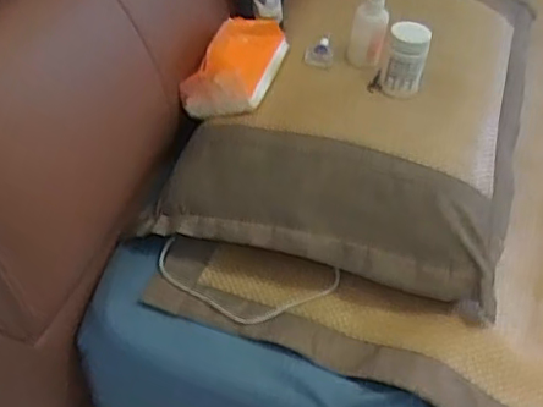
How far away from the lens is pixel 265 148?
86.9 centimetres

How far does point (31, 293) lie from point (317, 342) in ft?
1.019

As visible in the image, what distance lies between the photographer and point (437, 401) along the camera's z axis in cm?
77.2

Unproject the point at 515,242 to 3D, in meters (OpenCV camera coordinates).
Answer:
(0.316, 0.050, 0.957)

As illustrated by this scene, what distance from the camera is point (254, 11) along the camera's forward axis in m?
1.013

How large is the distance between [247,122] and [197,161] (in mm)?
79

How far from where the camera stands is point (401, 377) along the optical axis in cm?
77.7

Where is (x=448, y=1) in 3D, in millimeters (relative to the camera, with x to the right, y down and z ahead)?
(283, -324, 1161)

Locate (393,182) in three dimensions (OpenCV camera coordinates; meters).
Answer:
(0.140, -0.024, 0.843)

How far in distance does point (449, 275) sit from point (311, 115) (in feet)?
0.889

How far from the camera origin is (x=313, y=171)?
0.853m

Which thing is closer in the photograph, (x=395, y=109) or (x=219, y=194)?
(x=219, y=194)

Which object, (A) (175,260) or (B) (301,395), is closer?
(B) (301,395)

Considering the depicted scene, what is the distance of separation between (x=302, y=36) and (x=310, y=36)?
0.019 meters

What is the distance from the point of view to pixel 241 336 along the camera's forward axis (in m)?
0.815

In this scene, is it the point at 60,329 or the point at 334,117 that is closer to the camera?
the point at 60,329

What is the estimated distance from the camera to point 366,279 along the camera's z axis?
0.864m

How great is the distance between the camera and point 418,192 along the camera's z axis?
2.734 ft

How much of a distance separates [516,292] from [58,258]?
1.761ft

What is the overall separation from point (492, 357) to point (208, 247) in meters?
0.345

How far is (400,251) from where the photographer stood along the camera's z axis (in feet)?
2.666
